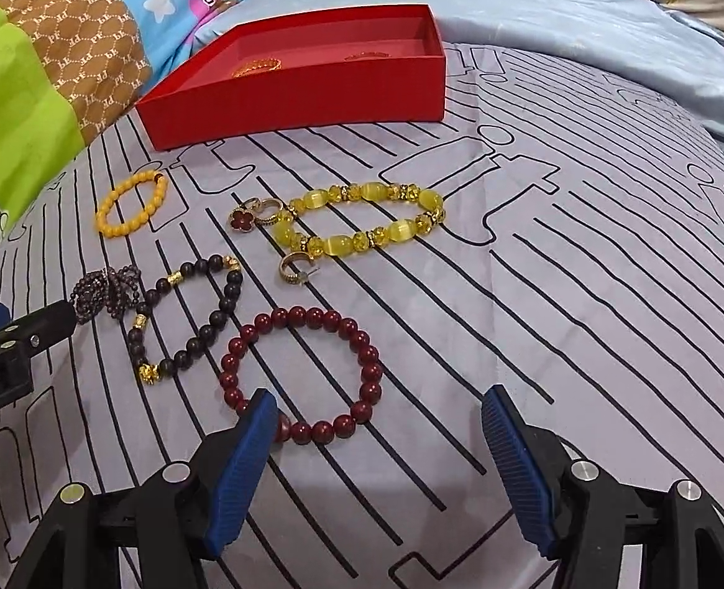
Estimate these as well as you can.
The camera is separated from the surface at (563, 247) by 17 centimeters.
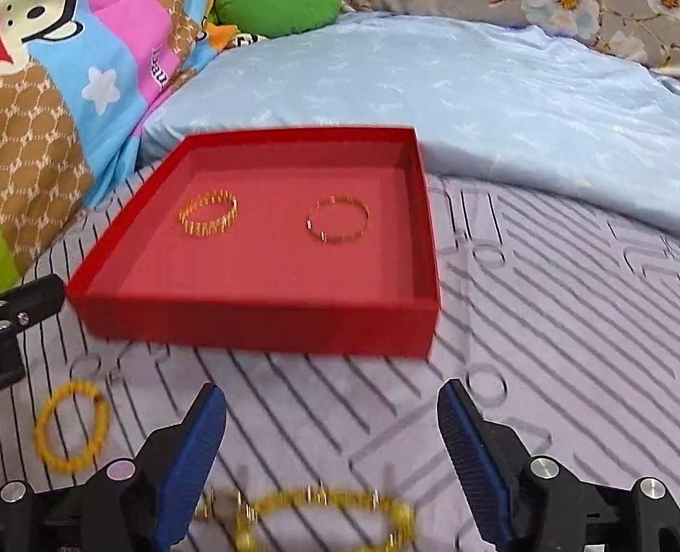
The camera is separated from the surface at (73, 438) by 20 centimeters.
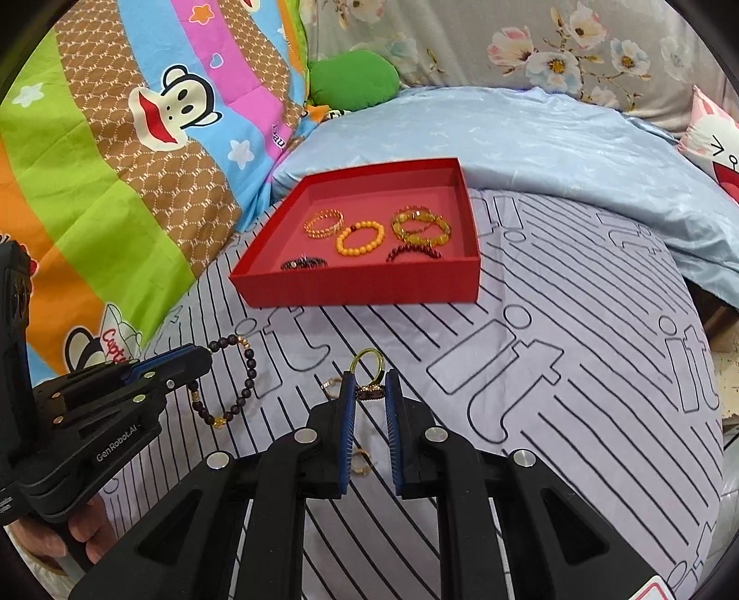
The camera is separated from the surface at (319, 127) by 72 centimeters.
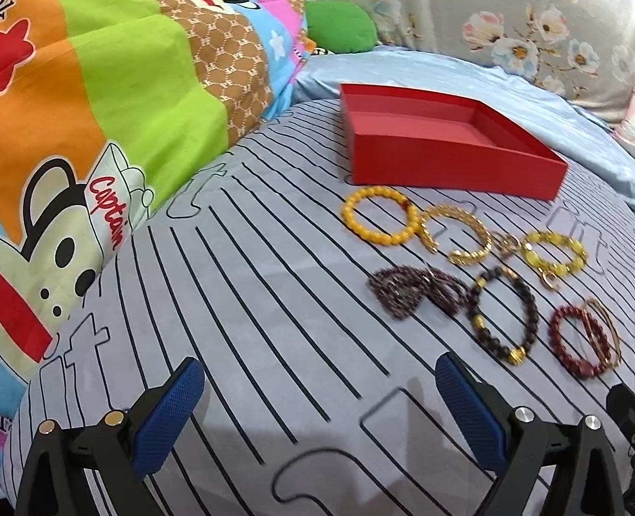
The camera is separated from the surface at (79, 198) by 19 centimeters.
